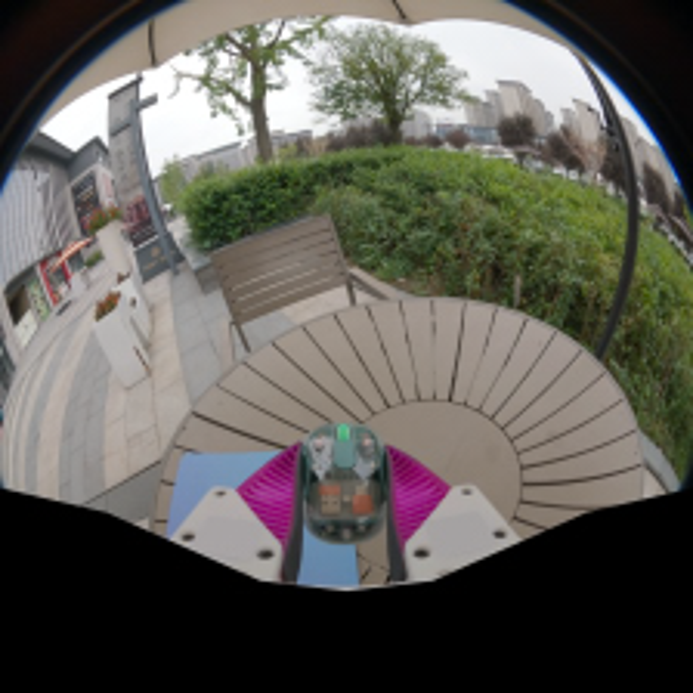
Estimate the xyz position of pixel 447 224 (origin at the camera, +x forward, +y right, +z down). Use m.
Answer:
(1.783, 0.748, -0.906)

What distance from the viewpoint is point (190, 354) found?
1.87 metres

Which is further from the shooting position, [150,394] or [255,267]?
[150,394]

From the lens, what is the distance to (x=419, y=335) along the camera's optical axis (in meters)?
0.49

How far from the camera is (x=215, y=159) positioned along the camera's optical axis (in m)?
3.62

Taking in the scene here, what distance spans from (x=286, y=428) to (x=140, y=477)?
145.4cm

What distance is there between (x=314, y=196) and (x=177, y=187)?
9.380 feet

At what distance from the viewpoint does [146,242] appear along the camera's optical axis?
137.86 inches

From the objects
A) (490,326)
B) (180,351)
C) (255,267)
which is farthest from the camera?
(180,351)

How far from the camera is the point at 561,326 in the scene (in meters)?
1.21

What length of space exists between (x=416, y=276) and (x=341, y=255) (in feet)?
4.17

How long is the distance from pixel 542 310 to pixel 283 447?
1.59 metres

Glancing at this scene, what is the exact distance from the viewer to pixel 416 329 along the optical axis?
50.9 centimetres

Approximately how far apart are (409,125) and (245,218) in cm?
484.9

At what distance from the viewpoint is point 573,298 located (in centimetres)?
108.5

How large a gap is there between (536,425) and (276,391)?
41.3 cm

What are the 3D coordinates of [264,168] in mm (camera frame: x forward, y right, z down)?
(2678, -1007, -2163)

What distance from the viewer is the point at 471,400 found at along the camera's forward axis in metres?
0.36

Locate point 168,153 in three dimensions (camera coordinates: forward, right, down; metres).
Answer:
(3.037, -3.239, -3.495)

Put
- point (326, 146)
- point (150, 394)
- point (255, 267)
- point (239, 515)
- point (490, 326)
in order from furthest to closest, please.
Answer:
point (326, 146) → point (150, 394) → point (255, 267) → point (490, 326) → point (239, 515)

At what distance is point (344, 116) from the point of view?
4282mm

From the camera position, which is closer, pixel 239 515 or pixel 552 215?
pixel 239 515
